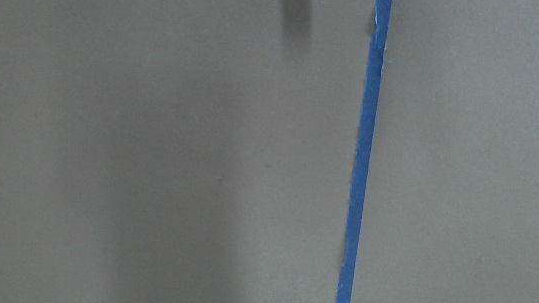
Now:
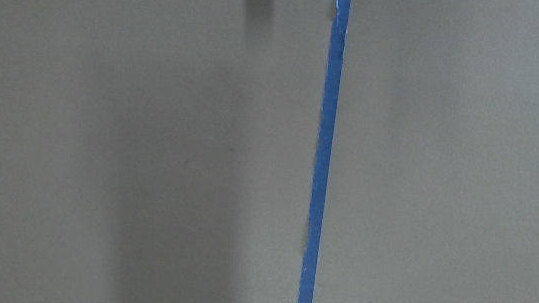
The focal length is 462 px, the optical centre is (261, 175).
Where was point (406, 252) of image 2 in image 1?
[443, 268]
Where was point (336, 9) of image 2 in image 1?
[375, 25]
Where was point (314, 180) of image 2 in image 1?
[351, 196]
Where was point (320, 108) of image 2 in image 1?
[358, 124]
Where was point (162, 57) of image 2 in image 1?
[197, 73]
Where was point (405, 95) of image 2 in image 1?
[443, 111]
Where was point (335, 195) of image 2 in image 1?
[372, 211]
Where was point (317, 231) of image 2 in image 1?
[354, 247]
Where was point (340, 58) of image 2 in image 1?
[378, 74]
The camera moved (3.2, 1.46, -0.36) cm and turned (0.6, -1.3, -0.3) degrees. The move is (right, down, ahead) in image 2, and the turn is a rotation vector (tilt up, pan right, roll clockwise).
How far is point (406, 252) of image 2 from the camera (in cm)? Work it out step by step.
Same point in image 1: (443, 268)
Lens distortion: small
With the camera's turn undone = (443, 268) rotated by (-0.6, 1.3, 0.3) degrees = (455, 275)
Disparity in x = 455 - 406 = 49 px
Pixels from centre = 455 - 261 = 194 px
Depth = (focal length × move right - pixels from centre × move ahead) / disparity = (462 × 3.2 - 194 × (-0.36)) / 49 = (1478.4 - (-69.84)) / 49 = 1548.24 / 49 = 31.6 cm
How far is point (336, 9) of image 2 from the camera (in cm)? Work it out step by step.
Same point in image 1: (375, 25)
Lens distortion: small
With the camera's turn undone = (375, 25) rotated by (-0.6, 1.3, 0.3) degrees = (387, 30)
Disparity in x = 387 - 336 = 51 px
Pixels from centre = 387 - 261 = 126 px
Depth = (focal length × move right - pixels from centre × move ahead) / disparity = (462 × 3.2 - 126 × (-0.36)) / 51 = (1478.4 - (-45.36)) / 51 = 1523.76 / 51 = 29.9 cm
